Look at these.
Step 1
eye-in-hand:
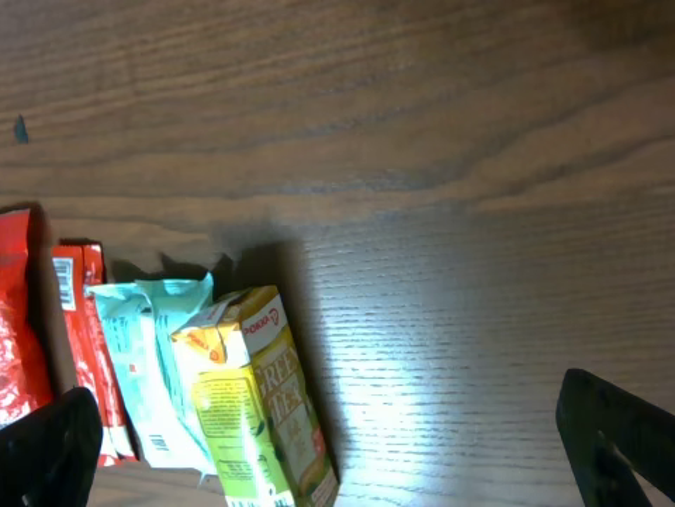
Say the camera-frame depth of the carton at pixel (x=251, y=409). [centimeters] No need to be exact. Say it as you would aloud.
Twenty-one centimetres
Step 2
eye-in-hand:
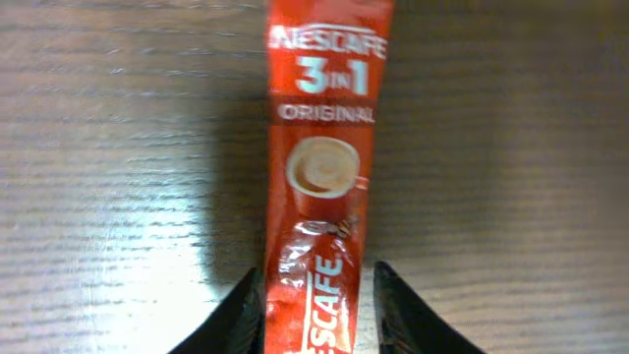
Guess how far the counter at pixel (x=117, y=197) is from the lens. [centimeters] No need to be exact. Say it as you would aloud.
Nine centimetres
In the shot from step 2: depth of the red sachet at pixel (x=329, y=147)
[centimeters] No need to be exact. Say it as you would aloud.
Eight centimetres
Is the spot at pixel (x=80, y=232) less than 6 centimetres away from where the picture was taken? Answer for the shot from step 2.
No
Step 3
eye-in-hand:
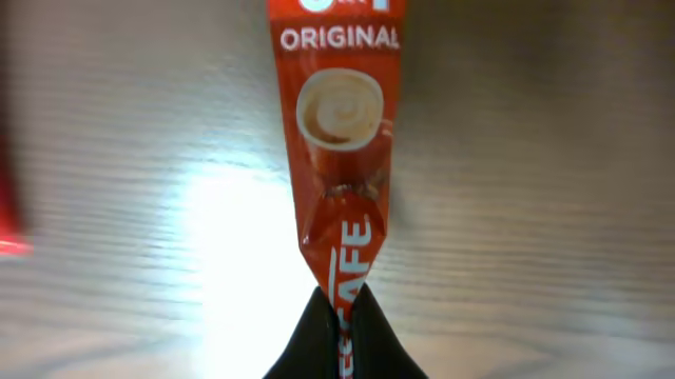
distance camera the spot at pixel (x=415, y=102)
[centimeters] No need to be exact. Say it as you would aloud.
Thirteen centimetres
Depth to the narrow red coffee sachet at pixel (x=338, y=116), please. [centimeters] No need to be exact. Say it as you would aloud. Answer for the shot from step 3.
Seven centimetres
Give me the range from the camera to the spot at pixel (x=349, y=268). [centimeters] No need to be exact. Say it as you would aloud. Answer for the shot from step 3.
Seven centimetres
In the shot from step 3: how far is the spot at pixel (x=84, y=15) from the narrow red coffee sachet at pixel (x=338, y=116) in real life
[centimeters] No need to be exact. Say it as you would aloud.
Eleven centimetres
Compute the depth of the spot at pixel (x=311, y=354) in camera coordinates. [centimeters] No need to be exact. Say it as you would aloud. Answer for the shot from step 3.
Six centimetres
